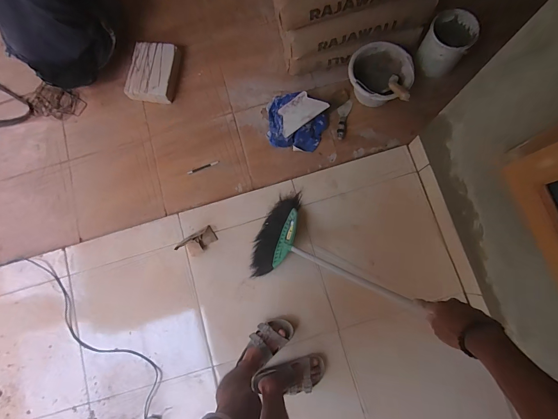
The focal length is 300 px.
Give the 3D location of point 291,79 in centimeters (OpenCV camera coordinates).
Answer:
(5.4, -56.4, 131.2)

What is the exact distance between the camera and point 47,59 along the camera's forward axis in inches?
44.84

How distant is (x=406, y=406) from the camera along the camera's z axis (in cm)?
107.6

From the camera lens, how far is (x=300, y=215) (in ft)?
3.968

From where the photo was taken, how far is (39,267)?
1.202 meters

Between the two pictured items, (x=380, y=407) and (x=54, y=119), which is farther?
(x=54, y=119)

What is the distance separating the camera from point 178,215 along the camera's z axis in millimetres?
1242

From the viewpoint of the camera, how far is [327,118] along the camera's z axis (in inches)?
50.03

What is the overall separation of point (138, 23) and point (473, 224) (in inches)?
59.17

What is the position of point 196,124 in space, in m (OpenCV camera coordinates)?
(-0.362, -0.375, 1.323)

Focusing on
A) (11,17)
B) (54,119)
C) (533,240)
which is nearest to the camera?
(533,240)

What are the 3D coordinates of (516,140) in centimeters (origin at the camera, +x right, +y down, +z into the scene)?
(55.3, -16.0, 70.1)

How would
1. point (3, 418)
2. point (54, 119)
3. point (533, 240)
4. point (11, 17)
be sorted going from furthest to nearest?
point (54, 119) > point (3, 418) > point (11, 17) > point (533, 240)

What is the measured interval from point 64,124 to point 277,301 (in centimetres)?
121.3

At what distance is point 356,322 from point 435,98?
3.198ft

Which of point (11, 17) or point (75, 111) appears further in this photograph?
point (75, 111)

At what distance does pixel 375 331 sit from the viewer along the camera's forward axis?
3.617 feet

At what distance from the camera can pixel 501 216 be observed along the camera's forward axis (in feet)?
2.655

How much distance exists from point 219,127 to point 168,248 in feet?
1.817

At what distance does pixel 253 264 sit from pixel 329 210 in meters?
0.367

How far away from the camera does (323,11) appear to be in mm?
995

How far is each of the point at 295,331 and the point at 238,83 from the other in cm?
106.0
